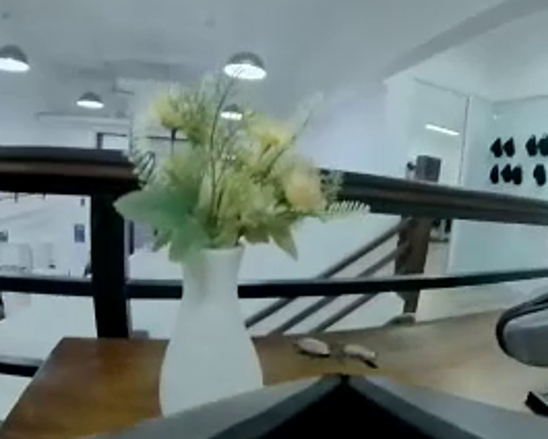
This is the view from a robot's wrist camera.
> Farther one, the spot at pixel (534, 129) or the spot at pixel (139, 40)?
The spot at pixel (139, 40)
> Farther one, the spot at pixel (102, 5) or the spot at pixel (468, 50)?
The spot at pixel (102, 5)
> Farther one, the spot at pixel (77, 32) or the spot at pixel (170, 224)?
The spot at pixel (77, 32)
> What's the distance between the spot at pixel (468, 50) and the spot at pixel (170, 224)?
Around 4.11m
> Camera-to-spot at pixel (536, 177) range?
Around 2.81m
